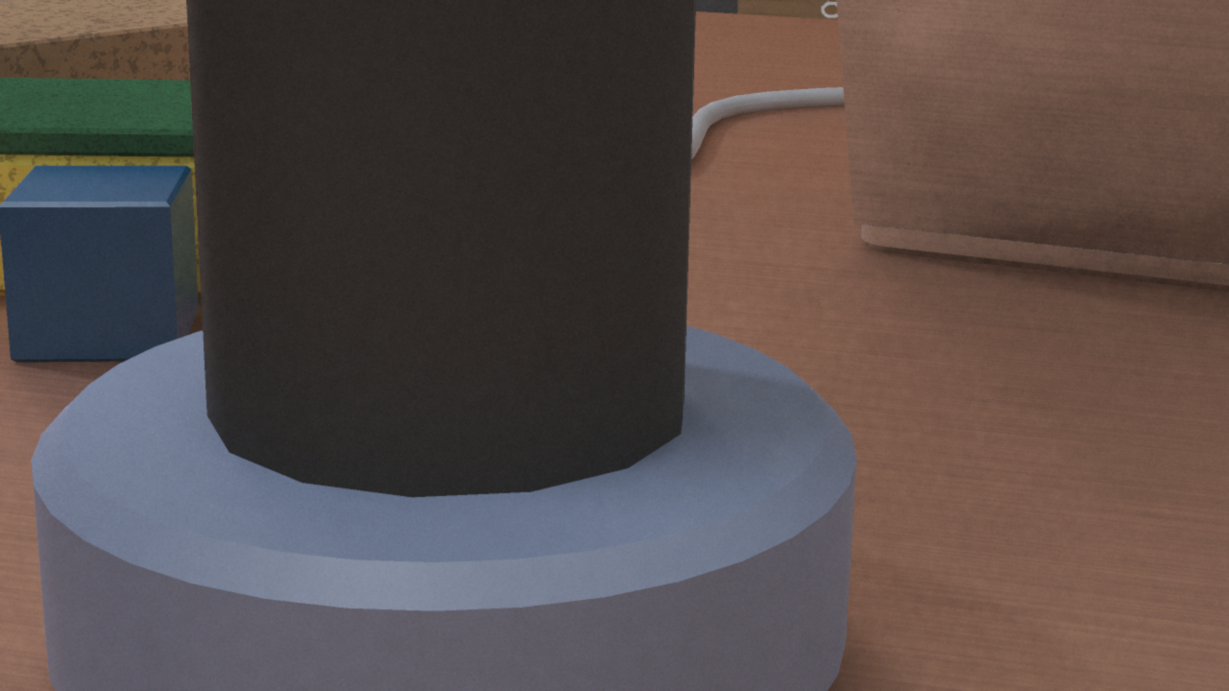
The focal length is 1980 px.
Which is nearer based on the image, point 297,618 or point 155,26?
point 297,618

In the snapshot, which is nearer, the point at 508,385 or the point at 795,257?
the point at 508,385

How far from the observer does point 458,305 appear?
23.1 cm

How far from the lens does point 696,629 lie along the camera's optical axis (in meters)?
0.229

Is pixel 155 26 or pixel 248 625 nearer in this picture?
pixel 248 625

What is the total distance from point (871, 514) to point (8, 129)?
0.210 m

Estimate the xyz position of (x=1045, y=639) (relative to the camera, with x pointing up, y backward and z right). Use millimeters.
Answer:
(-42, -282, 61)

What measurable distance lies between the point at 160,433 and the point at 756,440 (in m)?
0.077

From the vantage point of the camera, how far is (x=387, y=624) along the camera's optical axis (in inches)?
8.57

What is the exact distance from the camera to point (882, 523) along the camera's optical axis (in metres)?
0.321

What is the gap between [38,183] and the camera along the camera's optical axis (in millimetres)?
394

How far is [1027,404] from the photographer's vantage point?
37.7 centimetres

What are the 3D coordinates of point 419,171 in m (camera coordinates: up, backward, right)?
(0.020, -0.225, -0.022)

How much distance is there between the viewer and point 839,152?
586mm

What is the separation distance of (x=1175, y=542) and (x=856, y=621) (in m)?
0.062

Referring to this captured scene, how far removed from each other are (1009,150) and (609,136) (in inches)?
9.21

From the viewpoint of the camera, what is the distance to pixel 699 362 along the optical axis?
0.288m
